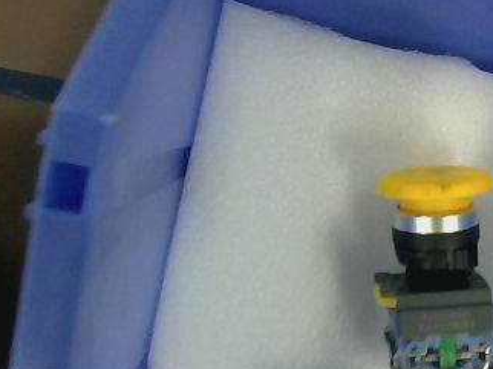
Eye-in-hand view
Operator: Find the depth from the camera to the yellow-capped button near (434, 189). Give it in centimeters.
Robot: Approx. 23.3 cm
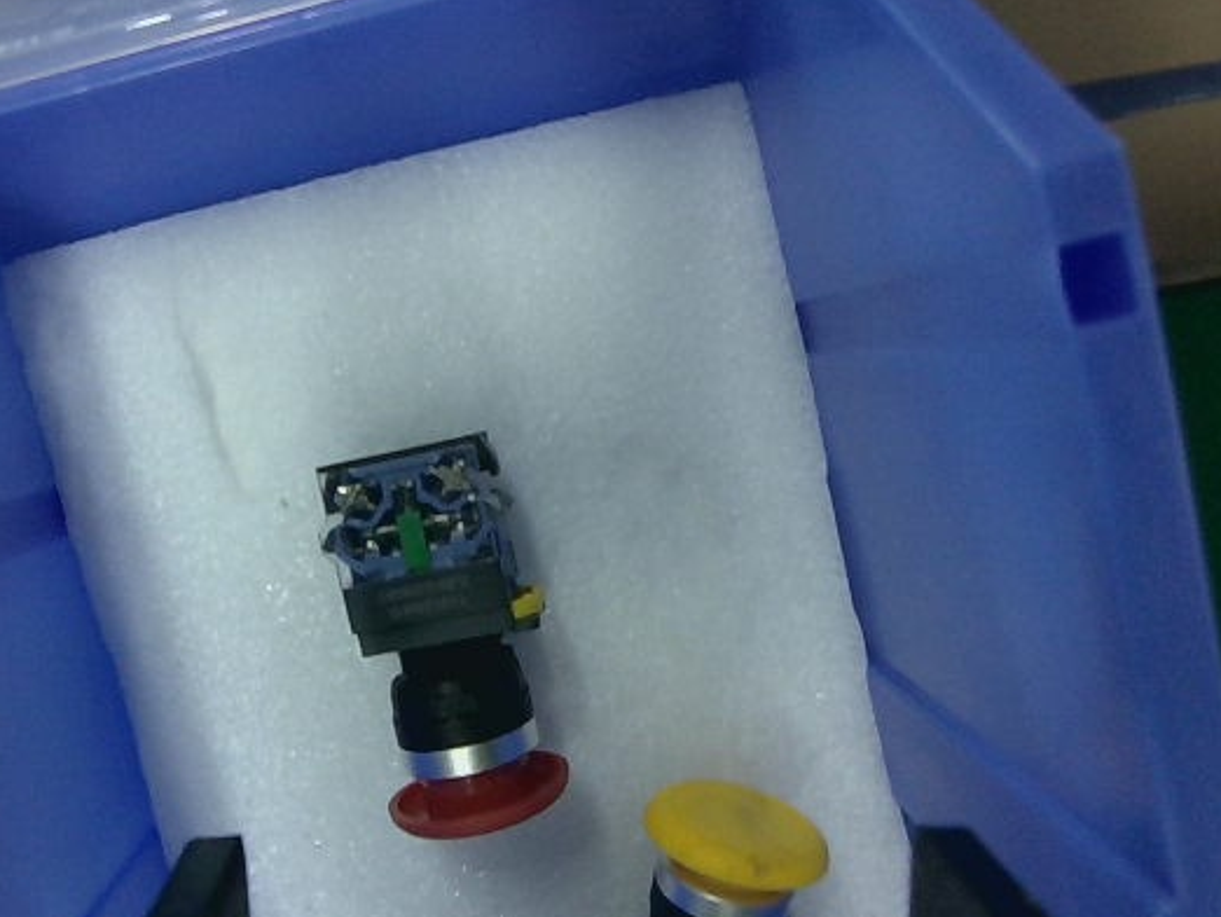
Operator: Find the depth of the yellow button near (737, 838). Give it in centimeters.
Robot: Approx. 22.4 cm
